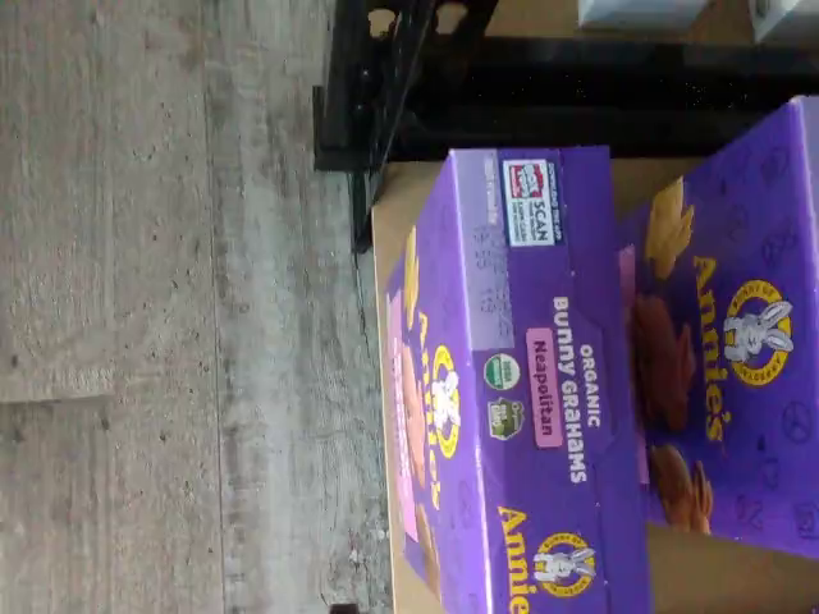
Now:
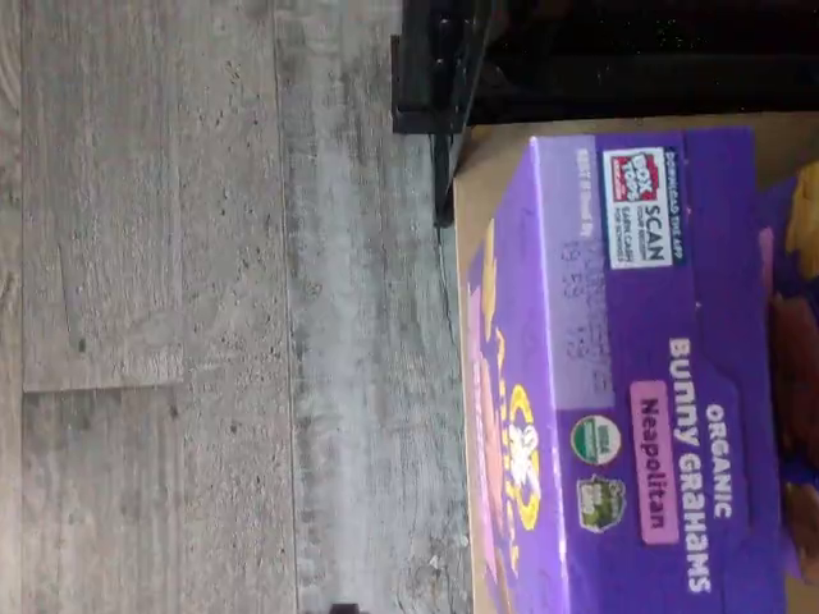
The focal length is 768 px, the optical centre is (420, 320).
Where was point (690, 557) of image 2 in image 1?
[571, 456]
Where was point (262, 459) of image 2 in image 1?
[191, 466]
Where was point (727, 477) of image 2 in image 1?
[596, 397]
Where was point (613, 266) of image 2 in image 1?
[512, 245]
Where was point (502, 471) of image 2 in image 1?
[424, 429]
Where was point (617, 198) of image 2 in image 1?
[514, 195]
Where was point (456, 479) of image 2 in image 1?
[373, 478]
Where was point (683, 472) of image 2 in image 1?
[565, 394]
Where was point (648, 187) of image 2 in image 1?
[535, 188]
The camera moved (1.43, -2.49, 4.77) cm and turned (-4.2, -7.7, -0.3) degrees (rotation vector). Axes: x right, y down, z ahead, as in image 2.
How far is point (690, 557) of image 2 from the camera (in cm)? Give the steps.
In image 1: (571, 456)
Lens distortion: small
Corrected for the turn = (571, 456) rotated by (4.2, 7.7, 0.3) degrees = (679, 403)
Shift in y = 403 − 557 = -154 px
Pixels from centre = 403 − 320 = 83 px
Depth = (focal length × move down − pixels from centre × move ahead) / shift = (768 × (-2.49) − 83 × 4.77) / (-154) = (-1912.32 − 395.91) / (-154) = -2308.23 / (-154) = 15.0 cm
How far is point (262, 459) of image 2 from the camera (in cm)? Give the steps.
In image 1: (191, 466)
Lens distortion: small
Corrected for the turn = (191, 466) rotated by (4.2, 7.7, 0.3) degrees = (301, 404)
Shift in y = 404 − 459 = -55 px
Pixels from centre = 404 − 320 = 84 px
Depth = (focal length × move down − pixels from centre × move ahead) / shift = (768 × (-2.49) − 84 × 4.77) / (-55) = (-1912.32 − 400.68) / (-55) = -2313 / (-55) = 42.1 cm
